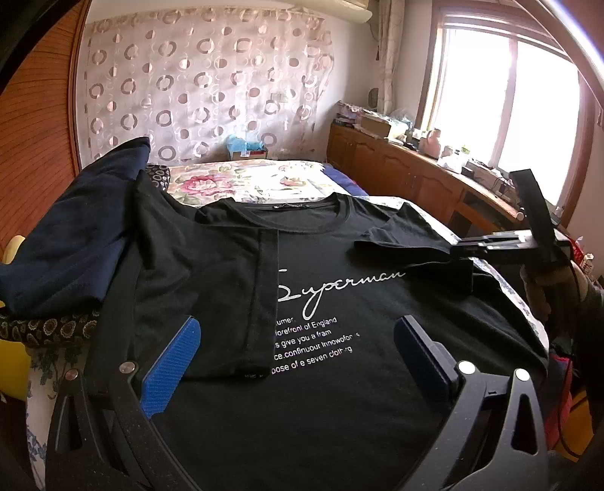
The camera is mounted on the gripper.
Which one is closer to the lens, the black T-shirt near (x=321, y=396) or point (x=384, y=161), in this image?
black T-shirt near (x=321, y=396)

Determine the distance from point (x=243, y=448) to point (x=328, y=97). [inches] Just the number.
90

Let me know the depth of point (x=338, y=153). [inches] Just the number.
77

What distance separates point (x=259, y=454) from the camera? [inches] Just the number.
4

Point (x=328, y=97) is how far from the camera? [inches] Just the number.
69

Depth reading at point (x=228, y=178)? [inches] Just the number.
41

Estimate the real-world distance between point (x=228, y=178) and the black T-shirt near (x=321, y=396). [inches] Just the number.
42

